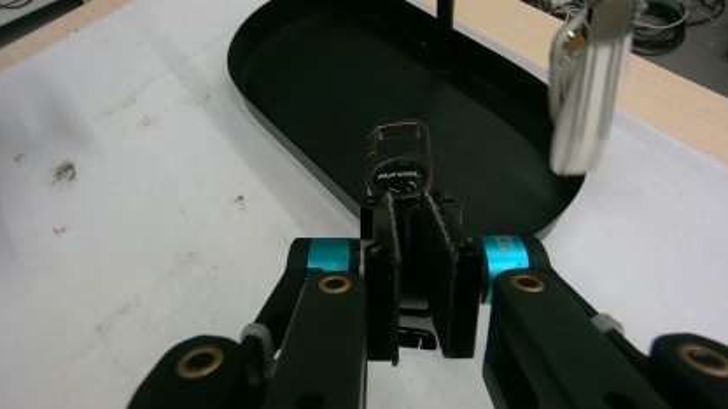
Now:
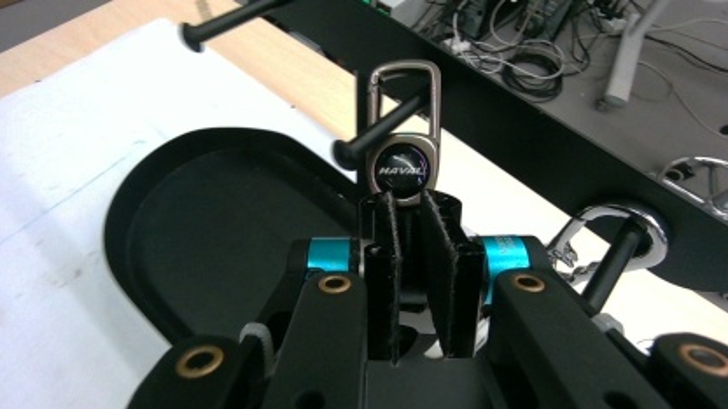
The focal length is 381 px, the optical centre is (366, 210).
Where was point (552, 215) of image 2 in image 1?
[641, 72]
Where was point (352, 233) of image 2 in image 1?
[431, 71]
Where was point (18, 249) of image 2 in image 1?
[167, 82]
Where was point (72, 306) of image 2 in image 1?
[202, 118]
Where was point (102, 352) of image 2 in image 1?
[222, 147]
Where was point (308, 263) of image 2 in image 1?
on the gripper
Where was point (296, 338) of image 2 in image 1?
on the gripper
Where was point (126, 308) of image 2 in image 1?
[241, 120]
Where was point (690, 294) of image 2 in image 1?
out of view
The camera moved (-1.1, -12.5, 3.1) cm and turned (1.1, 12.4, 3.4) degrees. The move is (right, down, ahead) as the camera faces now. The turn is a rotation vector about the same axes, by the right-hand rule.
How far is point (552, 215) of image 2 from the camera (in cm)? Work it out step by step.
Match in image 1: (641, 72)
Lens distortion: small
Without the rotation = (641, 72) rotated by (-1.1, -12.4, -3.4) degrees = (523, 84)
Parallax in y = 84 − 215 = -131 px
Pixels from centre = 84 − 210 = -126 px
Depth = (focal length × move down − pixels from centre × move ahead) / parallax = (381 × (-12.5) − (-126) × 3.1) / (-131) = (-4762.5 − (-390.6)) / (-131) = -4371.9 / (-131) = 33.4 cm
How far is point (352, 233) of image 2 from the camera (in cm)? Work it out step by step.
Match in image 1: (431, 71)
Lens distortion: small
Without the rotation = (431, 71) rotated by (-1.1, -12.4, -3.4) degrees = (340, 80)
Parallax in y = 80 − 233 = -153 px
Pixels from centre = 80 − 210 = -130 px
Depth = (focal length × move down − pixels from centre × move ahead) / parallax = (381 × (-12.5) − (-130) × 3.1) / (-153) = (-4762.5 − (-403)) / (-153) = -4359.5 / (-153) = 28.5 cm
